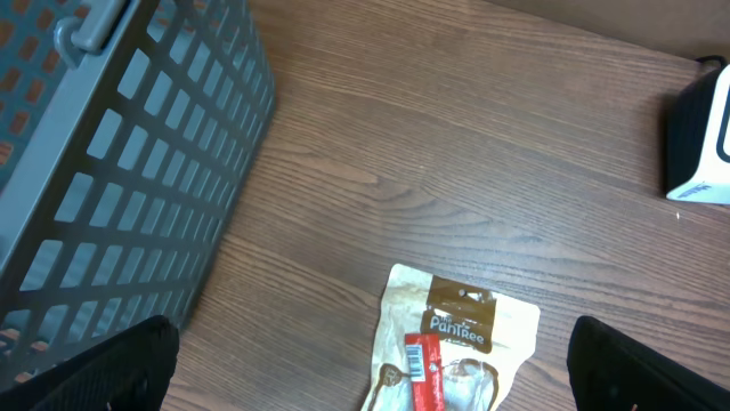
In terms of depth, which comes first from the camera: point (424, 126) or the grey basket at (115, 161)? Tell me briefly. Answer: The grey basket at (115, 161), by the look of it.
In terms of depth, which comes first from the camera: point (366, 208) or point (8, 271)? Tell me briefly. Answer: Point (8, 271), by the look of it.
In terms of depth, which comes first from the camera: point (314, 276) or point (179, 82)? Tell me briefly. Answer: Point (179, 82), by the look of it.
Say how far the grey basket at (115, 161) is from point (372, 192). Tell me briefly. Answer: Around 25.9 centimeters.
Give me the depth of point (372, 192). Answer in a sentence. Answer: The camera is 41.6 centimeters from point (372, 192).
What is the distance between the camera and point (464, 271)? Answer in a sentence. Answer: The depth is 39.3 centimeters.
